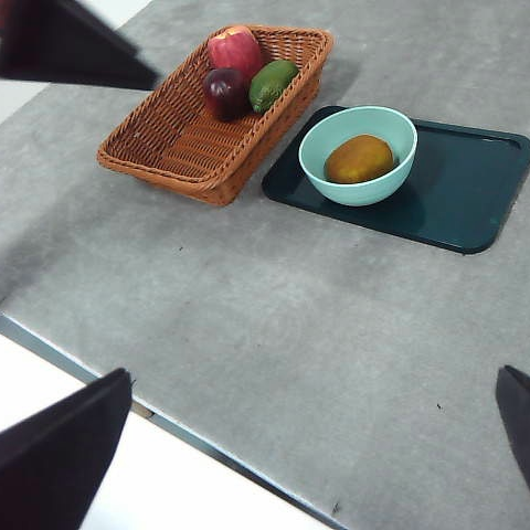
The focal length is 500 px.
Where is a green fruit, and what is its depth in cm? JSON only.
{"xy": [274, 77], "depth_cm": 61.1}
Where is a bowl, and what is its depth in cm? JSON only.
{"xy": [382, 122], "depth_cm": 53.1}
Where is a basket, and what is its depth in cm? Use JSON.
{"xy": [168, 144], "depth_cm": 65.6}
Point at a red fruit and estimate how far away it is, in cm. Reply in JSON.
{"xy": [234, 49], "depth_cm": 64.9}
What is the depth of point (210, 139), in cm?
64.9
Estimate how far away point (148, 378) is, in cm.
46.2
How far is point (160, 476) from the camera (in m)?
0.405
